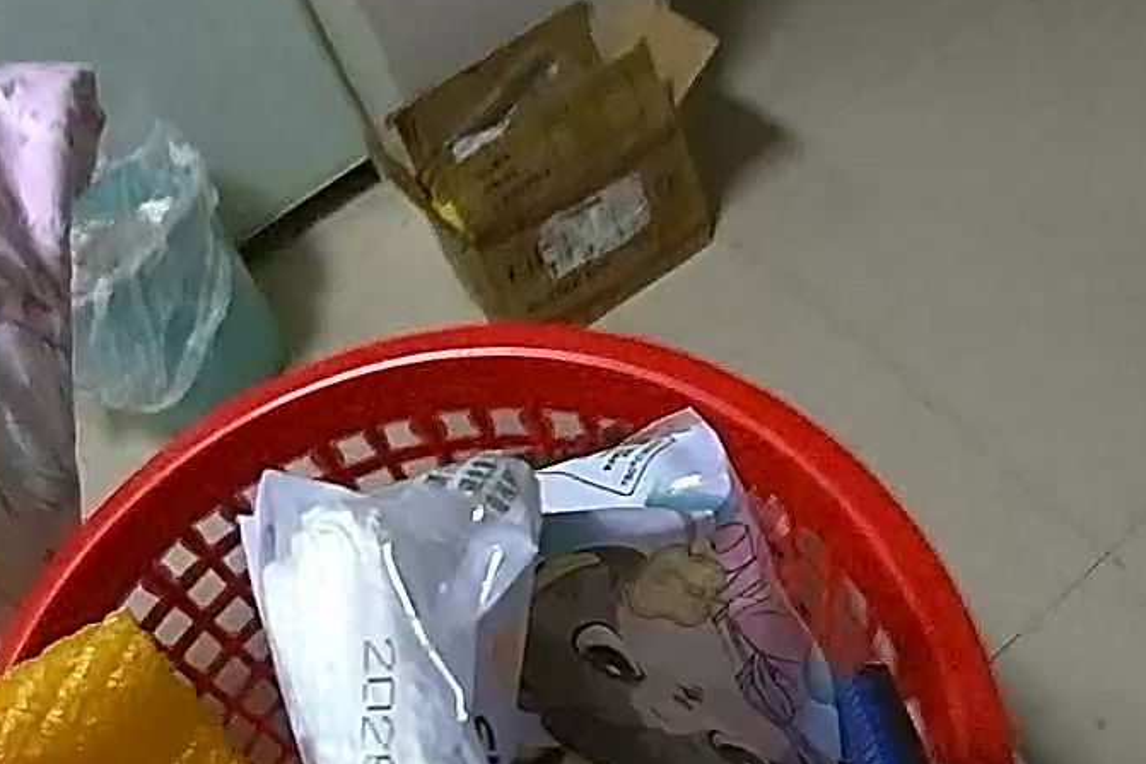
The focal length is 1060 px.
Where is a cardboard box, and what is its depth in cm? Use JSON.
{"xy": [552, 173], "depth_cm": 99.6}
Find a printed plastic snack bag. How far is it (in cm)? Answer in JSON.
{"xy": [561, 691], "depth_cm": 9.7}
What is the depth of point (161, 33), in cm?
106.4
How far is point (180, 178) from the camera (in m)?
1.020
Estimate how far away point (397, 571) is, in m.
0.082
